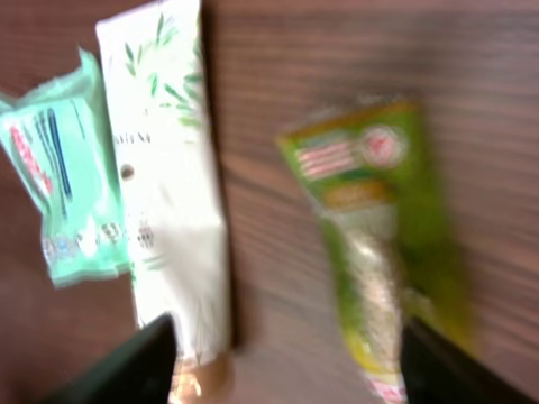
how much sideways and how much vertical for the gripper to target the packet at column 48, row 124
(a) left: 13.4 cm, up: 2.6 cm
(b) left: 13.4 cm, down: 2.6 cm
(c) right: 13.4 cm, down: 2.6 cm
(d) right: 13.4 cm, up: 2.6 cm

a

how much sideways and how much vertical for the gripper to target the cream Pantene tube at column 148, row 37
(a) left: 7.0 cm, up: 7.0 cm
(b) left: 7.0 cm, down: 7.0 cm
(c) right: 7.0 cm, down: 7.0 cm
(d) right: 7.0 cm, up: 7.0 cm

a

how much further forward from the fingertips to the packet at column 48, row 124
(a) 24.2 cm
(b) 7.0 cm
(c) 13.0 cm
(d) 45.1 cm

c

How far should the end effector advance along its axis to be level with the cream Pantene tube?
(a) 12.7 cm
(b) 18.2 cm

a

